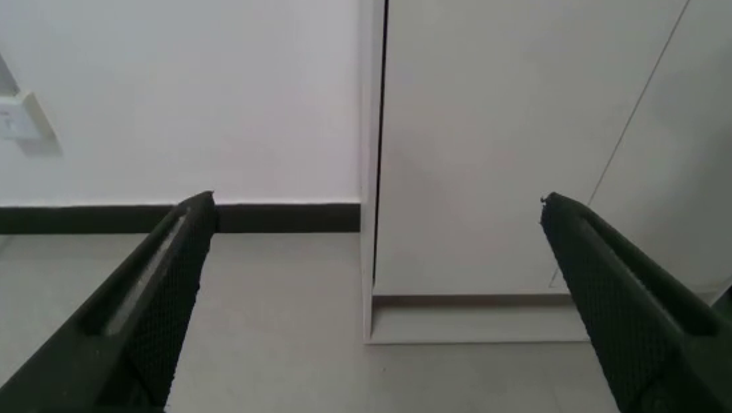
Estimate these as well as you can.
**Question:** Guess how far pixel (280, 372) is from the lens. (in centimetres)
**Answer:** Around 68.3 cm

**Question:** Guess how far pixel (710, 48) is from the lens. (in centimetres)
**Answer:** Around 43.1 cm

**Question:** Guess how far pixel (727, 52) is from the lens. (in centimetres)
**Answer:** Around 43.4 cm

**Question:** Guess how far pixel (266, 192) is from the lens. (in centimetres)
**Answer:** Around 85.9 cm

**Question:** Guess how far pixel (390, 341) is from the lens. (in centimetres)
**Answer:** Around 71.0 cm

